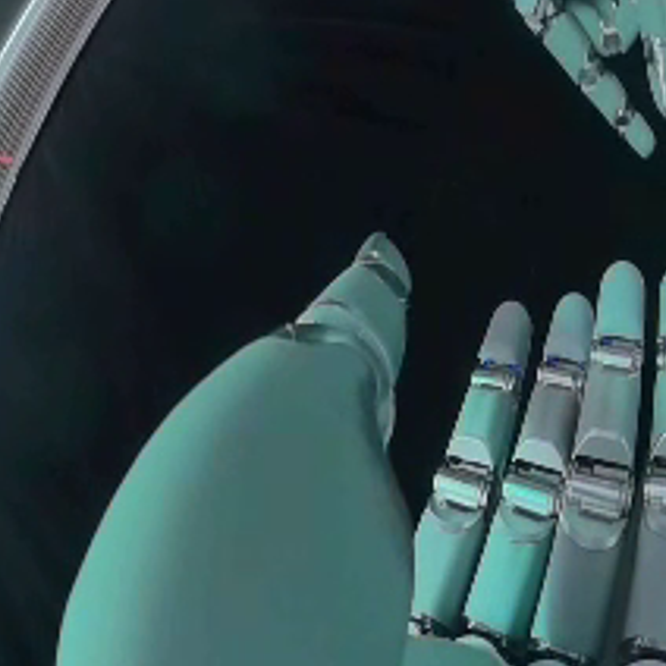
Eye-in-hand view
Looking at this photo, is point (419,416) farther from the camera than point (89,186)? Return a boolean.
False
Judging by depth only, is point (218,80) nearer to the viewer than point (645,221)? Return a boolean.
False
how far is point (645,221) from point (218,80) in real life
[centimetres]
Roughly 83.2 cm
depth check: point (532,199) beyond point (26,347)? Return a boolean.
False
